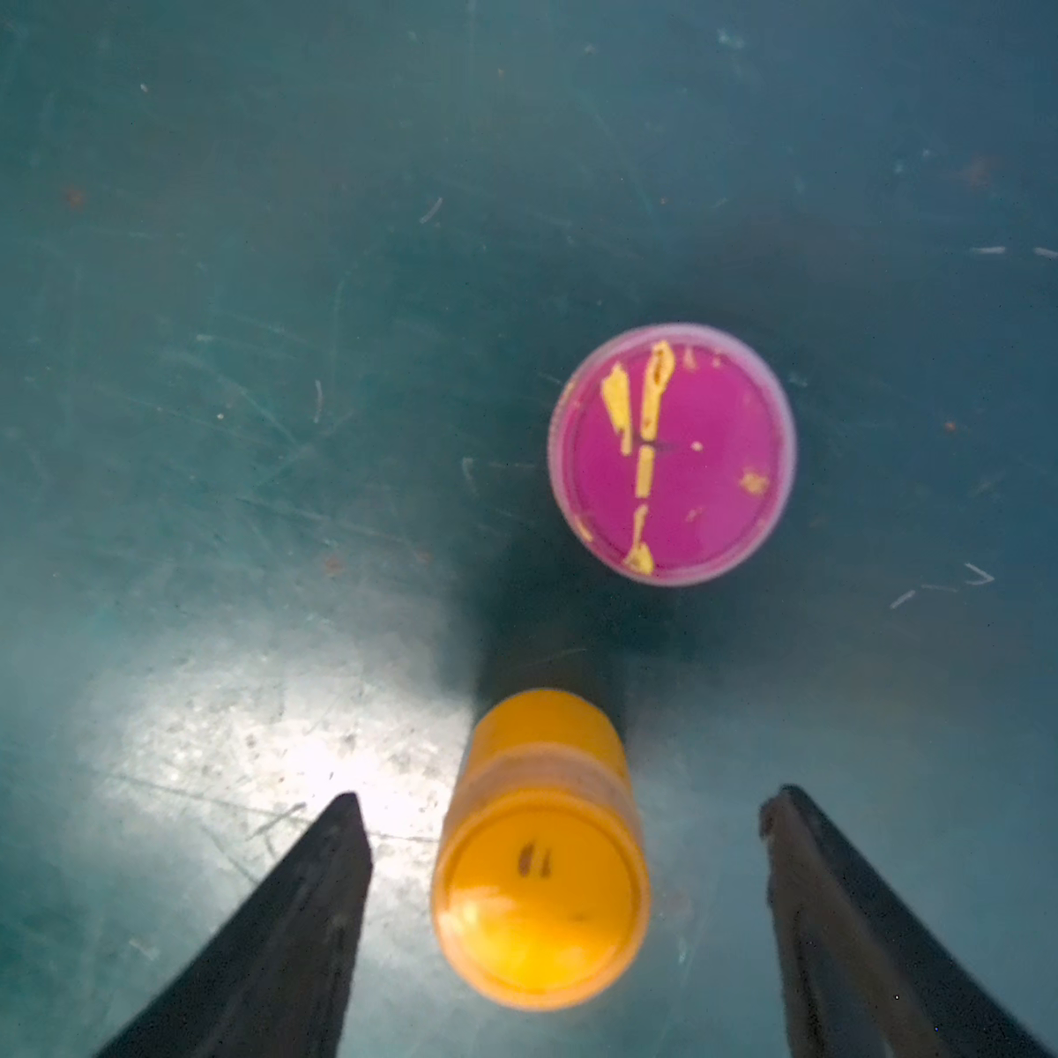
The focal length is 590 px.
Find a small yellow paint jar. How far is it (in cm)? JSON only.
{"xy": [539, 887], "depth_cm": 8.5}
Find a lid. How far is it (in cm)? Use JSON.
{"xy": [674, 424], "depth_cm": 8.1}
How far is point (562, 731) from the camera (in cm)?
10.3
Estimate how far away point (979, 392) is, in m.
0.12
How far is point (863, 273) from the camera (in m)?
0.11
